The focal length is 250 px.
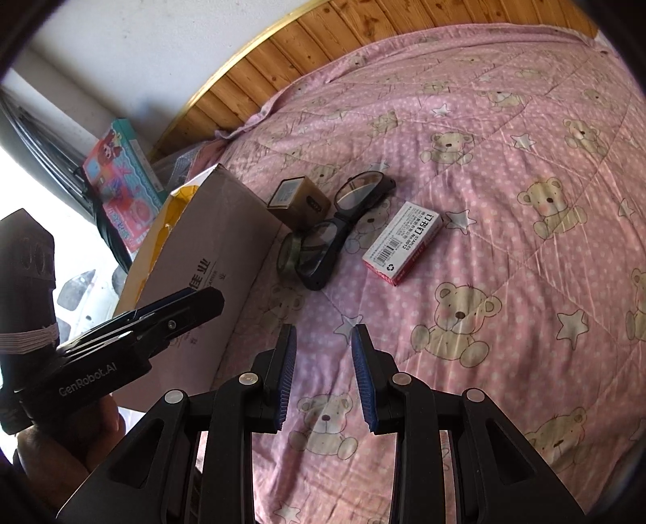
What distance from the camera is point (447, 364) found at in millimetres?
144

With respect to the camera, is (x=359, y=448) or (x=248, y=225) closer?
(x=359, y=448)

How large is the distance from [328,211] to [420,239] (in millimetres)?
133

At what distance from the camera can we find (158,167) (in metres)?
0.749

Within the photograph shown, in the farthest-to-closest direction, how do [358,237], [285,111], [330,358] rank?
[285,111], [358,237], [330,358]

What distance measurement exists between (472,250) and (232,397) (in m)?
0.186

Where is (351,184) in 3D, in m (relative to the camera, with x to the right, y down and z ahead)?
(0.035, -0.092, 0.264)

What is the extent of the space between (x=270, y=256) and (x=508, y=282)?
26.5 cm

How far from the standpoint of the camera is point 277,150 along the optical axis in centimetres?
46.5

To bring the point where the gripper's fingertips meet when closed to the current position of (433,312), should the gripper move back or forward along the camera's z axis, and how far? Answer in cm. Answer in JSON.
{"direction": "forward", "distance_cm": 3.9}

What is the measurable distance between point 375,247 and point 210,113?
804 mm

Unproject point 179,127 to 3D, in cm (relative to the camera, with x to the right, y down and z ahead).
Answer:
(-53.8, -53.9, 73.3)

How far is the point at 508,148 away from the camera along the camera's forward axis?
177 millimetres

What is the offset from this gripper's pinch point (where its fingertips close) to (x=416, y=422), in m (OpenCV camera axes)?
(0.026, 0.007, -0.073)

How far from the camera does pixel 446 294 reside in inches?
6.59

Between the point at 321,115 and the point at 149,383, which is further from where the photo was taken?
the point at 321,115

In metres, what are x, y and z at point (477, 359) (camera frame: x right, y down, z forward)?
(0.105, 0.061, 0.133)

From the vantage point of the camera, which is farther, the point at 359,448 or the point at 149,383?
the point at 149,383

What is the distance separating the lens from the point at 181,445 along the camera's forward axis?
0.047m

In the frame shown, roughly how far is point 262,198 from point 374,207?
0.228 meters

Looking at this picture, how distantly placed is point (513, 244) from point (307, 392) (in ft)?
0.684

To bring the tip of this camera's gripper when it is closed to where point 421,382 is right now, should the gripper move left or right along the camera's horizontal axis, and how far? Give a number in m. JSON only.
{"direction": "right", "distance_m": 0.034}

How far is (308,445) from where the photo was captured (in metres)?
0.168

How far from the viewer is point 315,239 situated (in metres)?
0.255

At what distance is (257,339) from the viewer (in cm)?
25.9

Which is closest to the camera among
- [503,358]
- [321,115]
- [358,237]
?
[503,358]

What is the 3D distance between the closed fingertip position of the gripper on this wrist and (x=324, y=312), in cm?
9.9
